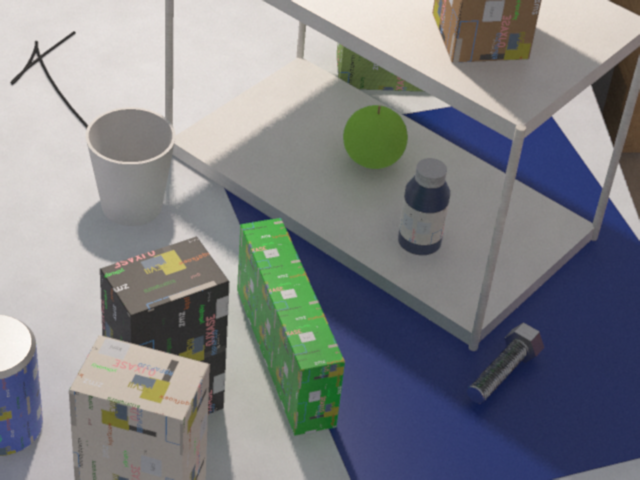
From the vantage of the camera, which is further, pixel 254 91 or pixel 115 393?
pixel 254 91

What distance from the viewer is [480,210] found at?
5.025ft

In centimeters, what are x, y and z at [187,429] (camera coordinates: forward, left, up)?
(111.1, 10.1, -14.4)

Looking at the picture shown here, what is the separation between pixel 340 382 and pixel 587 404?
250 mm

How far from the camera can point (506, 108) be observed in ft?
4.073

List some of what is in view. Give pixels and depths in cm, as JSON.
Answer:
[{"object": "cup", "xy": [131, 182], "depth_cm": 144.9}]

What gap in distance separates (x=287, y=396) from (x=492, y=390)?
0.631 feet

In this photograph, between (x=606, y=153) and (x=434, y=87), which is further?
(x=606, y=153)

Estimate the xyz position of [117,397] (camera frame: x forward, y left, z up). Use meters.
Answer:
(1.101, 0.153, -0.119)

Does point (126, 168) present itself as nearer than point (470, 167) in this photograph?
Yes

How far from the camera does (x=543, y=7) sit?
4.450 feet

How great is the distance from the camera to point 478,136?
1649 millimetres

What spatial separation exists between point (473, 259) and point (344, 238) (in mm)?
132

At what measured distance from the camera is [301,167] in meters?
1.560

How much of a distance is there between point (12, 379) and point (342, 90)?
0.603 m

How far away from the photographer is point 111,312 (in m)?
1.231

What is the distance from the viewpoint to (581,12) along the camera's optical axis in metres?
1.355

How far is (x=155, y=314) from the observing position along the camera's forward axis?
1.200 m
